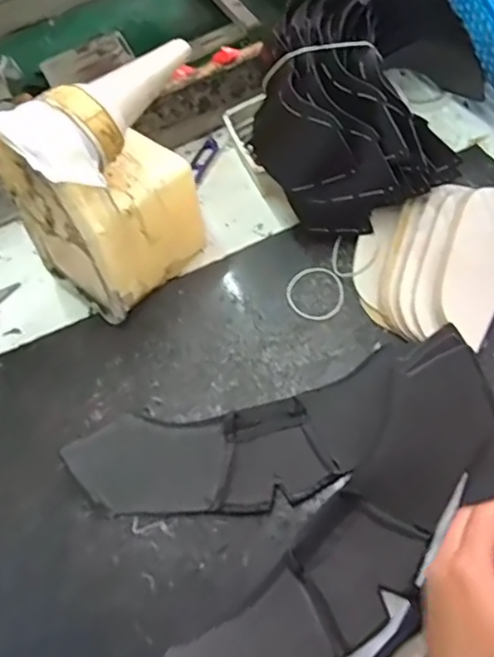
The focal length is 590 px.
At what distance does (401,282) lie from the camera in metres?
0.505

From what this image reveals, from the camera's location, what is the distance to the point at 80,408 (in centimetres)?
55.4

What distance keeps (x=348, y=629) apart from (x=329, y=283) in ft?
0.877

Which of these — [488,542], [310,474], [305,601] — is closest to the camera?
[488,542]

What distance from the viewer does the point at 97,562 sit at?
503 mm

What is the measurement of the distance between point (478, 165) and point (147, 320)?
368 mm

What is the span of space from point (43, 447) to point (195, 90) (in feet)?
1.232

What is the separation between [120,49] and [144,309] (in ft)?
4.928

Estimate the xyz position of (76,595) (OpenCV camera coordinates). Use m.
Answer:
(-0.119, 0.187, 0.498)

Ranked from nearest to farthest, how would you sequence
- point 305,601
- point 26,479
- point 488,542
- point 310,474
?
1. point 488,542
2. point 305,601
3. point 310,474
4. point 26,479

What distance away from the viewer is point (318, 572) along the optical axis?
17.09 inches

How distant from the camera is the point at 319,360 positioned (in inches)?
20.66

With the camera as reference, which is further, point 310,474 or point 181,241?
point 181,241

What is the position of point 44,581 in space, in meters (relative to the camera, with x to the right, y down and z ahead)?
(-0.145, 0.180, 0.506)

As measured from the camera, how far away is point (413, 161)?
47.5 cm

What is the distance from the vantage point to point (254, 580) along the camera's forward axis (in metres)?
0.473

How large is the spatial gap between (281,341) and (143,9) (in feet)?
5.954

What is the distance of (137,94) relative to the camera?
0.478 meters

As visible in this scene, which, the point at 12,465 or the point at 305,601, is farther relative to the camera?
the point at 12,465

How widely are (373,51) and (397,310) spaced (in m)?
0.240

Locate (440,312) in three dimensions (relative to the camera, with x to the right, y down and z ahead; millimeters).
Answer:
(164, -14, 486)

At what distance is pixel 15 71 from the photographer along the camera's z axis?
1922 millimetres
